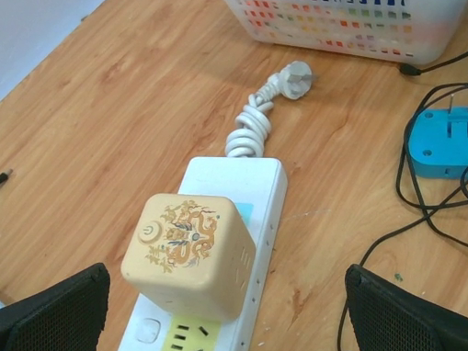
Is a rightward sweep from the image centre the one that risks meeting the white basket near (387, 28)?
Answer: yes
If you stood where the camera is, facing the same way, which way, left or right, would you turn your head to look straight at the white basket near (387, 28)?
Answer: right
